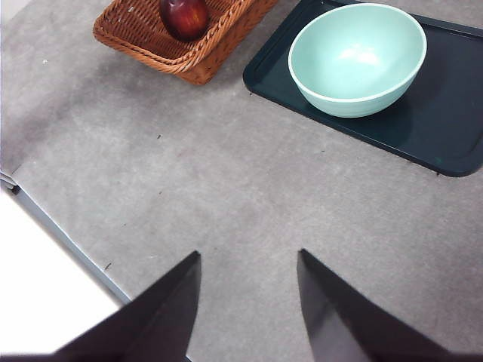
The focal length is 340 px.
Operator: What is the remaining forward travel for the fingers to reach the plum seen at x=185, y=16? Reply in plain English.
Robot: Along the tool axis, the plum seen at x=185, y=16 sits beyond the tool tip by 14.3 in.
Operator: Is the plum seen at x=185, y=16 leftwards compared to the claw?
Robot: Yes.
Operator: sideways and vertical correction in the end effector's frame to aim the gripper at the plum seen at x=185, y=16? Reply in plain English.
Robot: To line the gripper up with the plum seen at x=185, y=16 in its own frame, it should move 3.0 in left and 4.2 in up.
